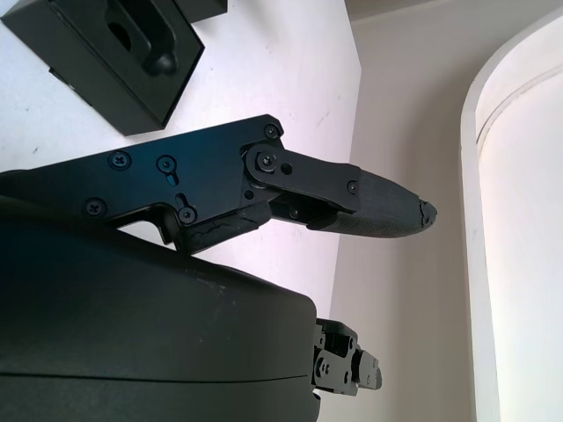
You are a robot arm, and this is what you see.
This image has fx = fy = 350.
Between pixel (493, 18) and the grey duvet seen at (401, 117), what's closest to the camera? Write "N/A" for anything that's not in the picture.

N/A

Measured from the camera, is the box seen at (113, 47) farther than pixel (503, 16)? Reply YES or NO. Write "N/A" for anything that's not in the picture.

NO.

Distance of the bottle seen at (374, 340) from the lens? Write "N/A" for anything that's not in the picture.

N/A

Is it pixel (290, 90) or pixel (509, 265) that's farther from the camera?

It would be pixel (509, 265).

